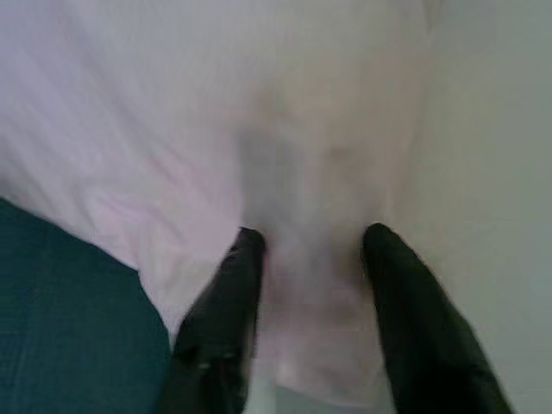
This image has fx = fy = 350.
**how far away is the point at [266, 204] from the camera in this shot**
3.9 in.

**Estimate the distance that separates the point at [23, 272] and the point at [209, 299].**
9.4 in.

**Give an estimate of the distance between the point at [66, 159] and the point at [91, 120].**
1.2 in.

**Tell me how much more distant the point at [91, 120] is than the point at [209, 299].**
1.9 in.

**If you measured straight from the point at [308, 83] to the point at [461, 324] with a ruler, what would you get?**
2.4 in.

